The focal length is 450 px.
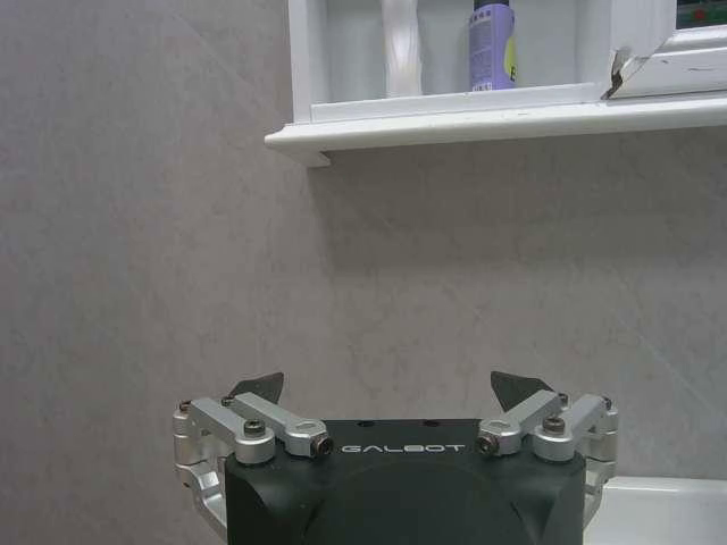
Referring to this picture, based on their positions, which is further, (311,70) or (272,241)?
(272,241)

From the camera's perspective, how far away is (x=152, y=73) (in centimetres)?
55.4

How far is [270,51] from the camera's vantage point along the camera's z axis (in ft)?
1.727

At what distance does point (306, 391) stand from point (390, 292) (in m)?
0.163

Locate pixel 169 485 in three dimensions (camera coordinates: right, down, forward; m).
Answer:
(-0.265, 0.282, 0.606)

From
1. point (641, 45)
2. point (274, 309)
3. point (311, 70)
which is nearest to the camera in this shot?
point (641, 45)

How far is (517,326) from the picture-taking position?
1.656ft

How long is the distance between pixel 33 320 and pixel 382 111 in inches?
21.98

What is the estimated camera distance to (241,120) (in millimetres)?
539

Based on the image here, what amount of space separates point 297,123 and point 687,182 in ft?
1.333

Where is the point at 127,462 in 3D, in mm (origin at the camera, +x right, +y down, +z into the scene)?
(-326, 254, 611)

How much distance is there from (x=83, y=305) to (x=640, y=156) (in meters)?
0.702

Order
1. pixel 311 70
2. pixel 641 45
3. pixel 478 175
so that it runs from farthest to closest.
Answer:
pixel 478 175, pixel 311 70, pixel 641 45

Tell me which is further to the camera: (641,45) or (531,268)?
(531,268)

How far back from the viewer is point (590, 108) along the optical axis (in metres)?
0.365

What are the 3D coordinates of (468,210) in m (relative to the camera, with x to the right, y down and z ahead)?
(0.116, -0.076, 0.500)

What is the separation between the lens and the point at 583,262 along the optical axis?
48.7cm

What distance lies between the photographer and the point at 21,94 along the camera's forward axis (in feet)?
1.924

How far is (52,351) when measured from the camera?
2.013 ft

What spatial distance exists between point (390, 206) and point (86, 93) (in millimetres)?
420

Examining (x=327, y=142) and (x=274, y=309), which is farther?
(x=274, y=309)

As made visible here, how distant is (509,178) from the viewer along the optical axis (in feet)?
1.607

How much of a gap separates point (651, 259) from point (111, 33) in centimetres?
69.4
